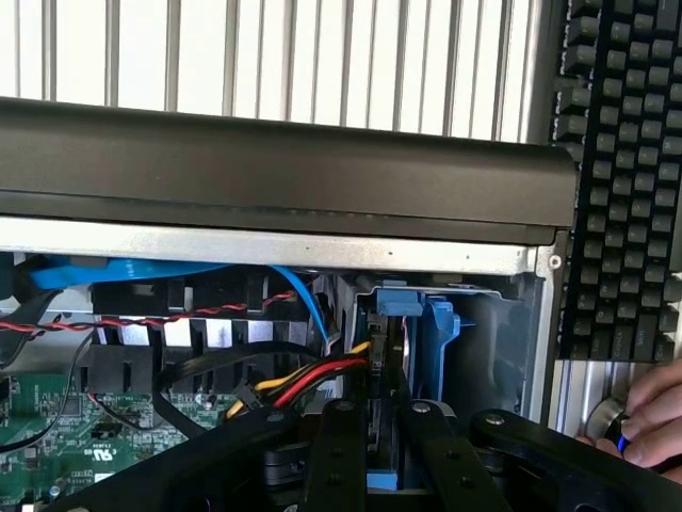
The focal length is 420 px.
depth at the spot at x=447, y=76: 12.5in.
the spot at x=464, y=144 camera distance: 5.8in.
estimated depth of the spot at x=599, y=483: 3.1in.
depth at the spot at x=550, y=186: 5.9in.
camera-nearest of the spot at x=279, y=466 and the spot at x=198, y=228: The spot at x=279, y=466.
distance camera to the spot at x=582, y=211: 12.0in.
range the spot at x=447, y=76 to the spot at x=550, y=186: 8.0in.
